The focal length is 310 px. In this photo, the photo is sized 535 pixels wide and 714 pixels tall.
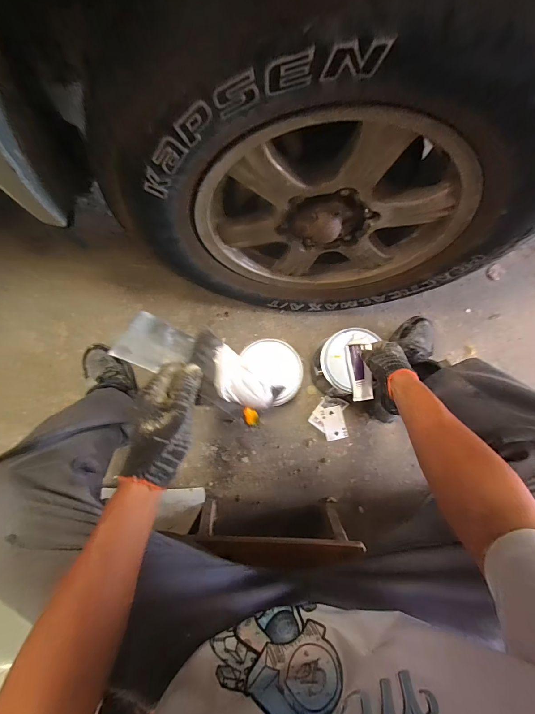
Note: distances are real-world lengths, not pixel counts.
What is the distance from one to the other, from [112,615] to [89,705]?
0.198ft

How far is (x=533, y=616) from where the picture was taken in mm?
220

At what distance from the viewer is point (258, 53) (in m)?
0.259

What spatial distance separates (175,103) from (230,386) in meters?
0.276

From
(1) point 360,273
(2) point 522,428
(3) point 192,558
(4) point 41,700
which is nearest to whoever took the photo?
(4) point 41,700

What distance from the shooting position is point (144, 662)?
0.328m

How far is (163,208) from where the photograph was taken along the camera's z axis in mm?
447

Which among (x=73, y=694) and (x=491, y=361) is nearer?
(x=73, y=694)

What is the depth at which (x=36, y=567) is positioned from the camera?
297 mm

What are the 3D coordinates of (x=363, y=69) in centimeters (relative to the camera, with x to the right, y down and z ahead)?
(7.7, -23.0, 26.7)

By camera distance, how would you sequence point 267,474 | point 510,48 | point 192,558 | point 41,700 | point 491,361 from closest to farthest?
point 41,700
point 510,48
point 192,558
point 267,474
point 491,361

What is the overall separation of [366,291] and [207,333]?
1.618 ft

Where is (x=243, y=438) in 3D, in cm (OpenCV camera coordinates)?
(-6.3, 21.2, 77.3)

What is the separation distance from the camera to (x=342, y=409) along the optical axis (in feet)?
2.612

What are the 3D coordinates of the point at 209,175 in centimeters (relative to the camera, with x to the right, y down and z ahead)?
(-7.5, -23.0, 41.1)

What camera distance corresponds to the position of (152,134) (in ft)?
1.089

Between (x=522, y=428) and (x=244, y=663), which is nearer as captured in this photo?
(x=244, y=663)

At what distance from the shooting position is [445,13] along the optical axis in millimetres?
238

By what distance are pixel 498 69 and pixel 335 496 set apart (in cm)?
75.5

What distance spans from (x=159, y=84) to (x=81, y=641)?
485 millimetres

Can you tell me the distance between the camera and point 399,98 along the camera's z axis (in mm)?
304

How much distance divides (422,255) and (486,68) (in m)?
0.351
